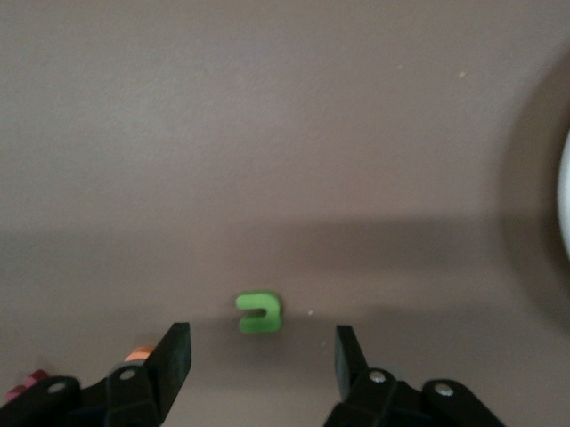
From where this photo was taken, how far away is the surface at 297,173? Roughly is fine.
19 centimeters
Depth to the surface at 294,316, please. Roughly is fine.
20 centimeters
What depth would a depth sensor at the camera report for the surface at 166,171? Roughly is fine.
20 centimeters
Estimate the camera's range to the surface at 236,136. Roughly is fine.
19 centimeters
Please report the distance between the lens and the surface at 123,45. Roughly is fine.
19 centimeters
I want to know how far the surface at 427,358 is from the camera. Roughly is fine.
20 centimeters
What distance separates the surface at 449,141 from the camera? Roughly is fine.
19 centimeters
